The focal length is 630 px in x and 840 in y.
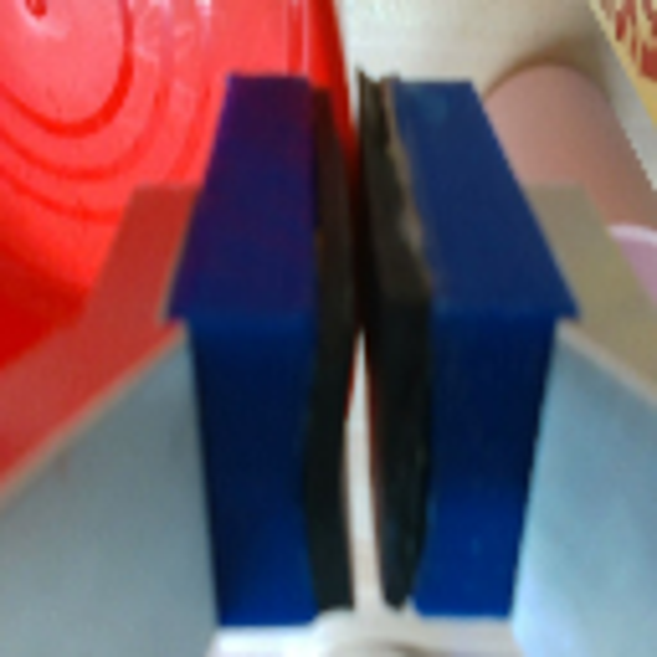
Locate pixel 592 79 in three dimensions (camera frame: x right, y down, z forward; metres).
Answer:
(0.117, -0.083, 0.285)

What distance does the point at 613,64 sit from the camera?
0.28 m

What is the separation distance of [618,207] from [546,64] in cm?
8.9

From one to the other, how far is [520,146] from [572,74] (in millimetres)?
46

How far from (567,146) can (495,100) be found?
0.166 ft

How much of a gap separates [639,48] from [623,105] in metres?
0.09

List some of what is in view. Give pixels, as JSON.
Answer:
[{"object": "glossy red bowl", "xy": [115, 182]}]

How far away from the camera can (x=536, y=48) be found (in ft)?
0.92

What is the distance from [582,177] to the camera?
0.739ft

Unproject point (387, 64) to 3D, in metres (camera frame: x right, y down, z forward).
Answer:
(0.026, -0.088, 0.285)

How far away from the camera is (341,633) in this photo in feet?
1.49

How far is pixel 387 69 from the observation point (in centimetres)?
28.6

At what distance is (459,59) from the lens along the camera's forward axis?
0.28 metres

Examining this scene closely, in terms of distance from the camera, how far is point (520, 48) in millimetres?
280

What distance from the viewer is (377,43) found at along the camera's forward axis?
0.922 feet
